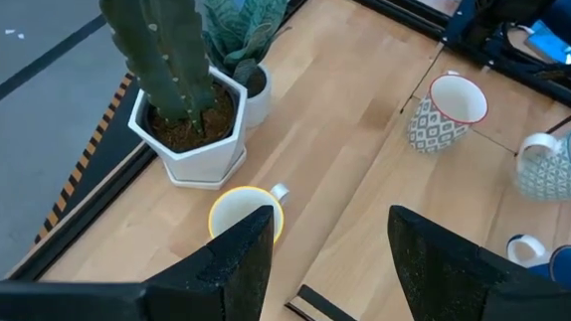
**Question:** What's the horizontal offset of the white hexagonal pot @ (203, 167) from the tool tip in this view, in inches?
**Answer:** 5.5 inches to the left

**Question:** What distance along the pointing axis separates the jaws from the white hexagonal pot @ (203, 167), in inches?
**Answer:** ~11.9 inches

